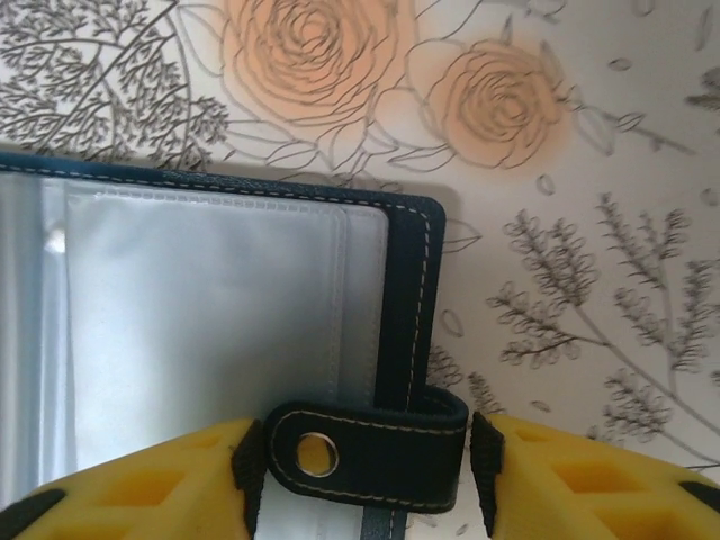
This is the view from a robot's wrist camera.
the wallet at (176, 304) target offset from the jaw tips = left by 4.2 cm, up by 2.5 cm, forward by 1.4 cm
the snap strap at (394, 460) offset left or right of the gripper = right by 0.5 cm
